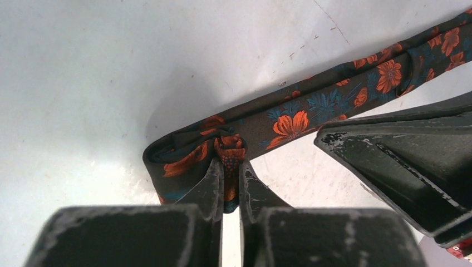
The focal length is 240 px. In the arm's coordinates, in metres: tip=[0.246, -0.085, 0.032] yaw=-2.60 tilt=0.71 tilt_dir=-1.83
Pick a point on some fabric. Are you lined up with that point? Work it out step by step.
Fabric: pixel (235, 136)
Going straight down, the gripper lands at: (213, 145)
Error right in the picture ≈ 0.001 m
Error up in the picture ≈ 0.017 m
Picture right, in the arm's axes = (cos(yaw), sin(yaw)) = (cos(-2.60), sin(-2.60)) = (-0.857, -0.516)
Picture up, in the arm's axes = (-sin(yaw), cos(yaw)) = (0.516, -0.857)
Move = error right × picture right + error up × picture up = 0.001 × (-0.857, -0.516) + 0.017 × (0.516, -0.857) = (0.008, -0.015) m
New position = tip + move = (0.246, -0.085) + (0.008, -0.015) = (0.254, -0.100) m
Distance to move = √(0.008² + (-0.015)²) = 0.017 m
Lined up (within 0.02 m)? 0.017 < 0.02, so yes
